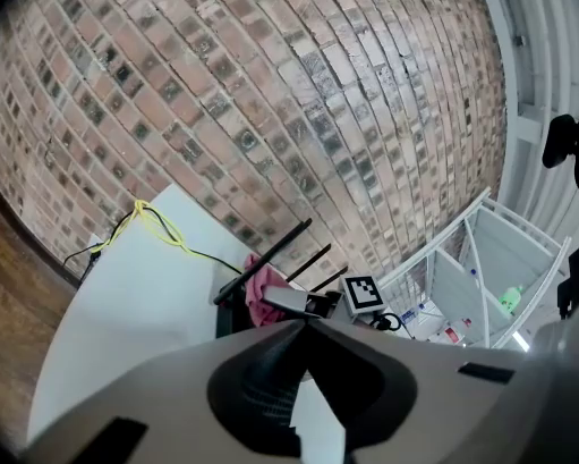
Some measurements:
[request] Determine whether the spot at pixel <211, 263> is positioned farther from the camera than the spot at pixel <227, 174>.
[reply] No
[request] Could you tell me how far apart the spot at pixel <260, 213> and the spot at pixel <204, 332> really are? Give it in centimeters. Just the number.
[reply] 35.4
[request] how far away is the spot at pixel <241, 84> from the spot at pixel <278, 256>
Give it in centimeters. Just the number.
[reply] 53.3
